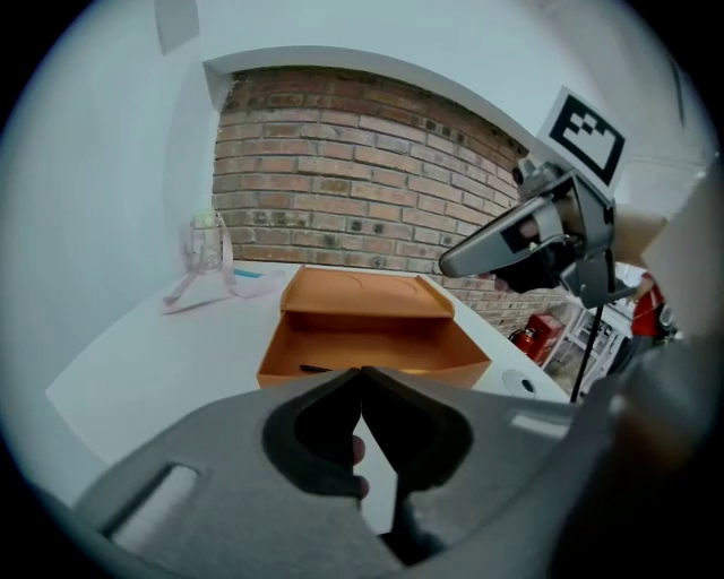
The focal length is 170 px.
How much distance separates the camera from the container at pixel <362, 297>?
24.9 cm

Out of point <373, 314> and the brick wall at pixel <341, 171>, which is closer in?
point <373, 314>

Let me know the depth of point <402, 171>.
50.7 cm

Quick one: depth of point <229, 305>?
28.5 cm

How far is point <348, 236> from me, looking through this camera?
56.8 cm

The brick wall at pixel <341, 171> is how far from point <373, 314>?
48.6 cm

